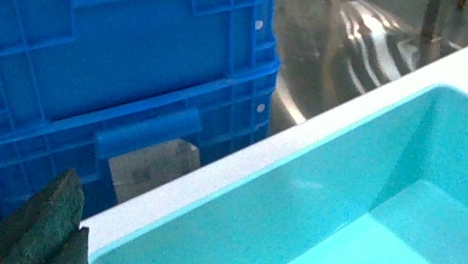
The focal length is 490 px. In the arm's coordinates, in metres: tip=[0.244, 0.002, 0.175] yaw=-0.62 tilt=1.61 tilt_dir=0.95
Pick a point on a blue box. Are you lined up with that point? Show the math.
Blue box: pixel (244, 228)
Spot straight below the gripper: below the picture
Offset right in the picture ≈ -0.008 m
Offset up in the picture ≈ 0.158 m
Picture right, in the arm's axes = (cos(yaw), sin(yaw)) = (cos(-0.62), sin(-0.62)) = (0.814, -0.581)
Picture up, in the arm's axes = (-sin(yaw), cos(yaw)) = (0.581, 0.814)
Move = offset right × picture right + offset up × picture up = -0.008 × (0.814, -0.581) + 0.158 × (0.581, 0.814) = (0.085, 0.133) m
New position = tip + move = (0.244, 0.002) + (0.085, 0.133) = (0.329, 0.135) m
Length of the move = √(0.085² + 0.133²) = 0.158 m
Lined up (within 0.02 m)? 0.158 ≥ 0.02, so no
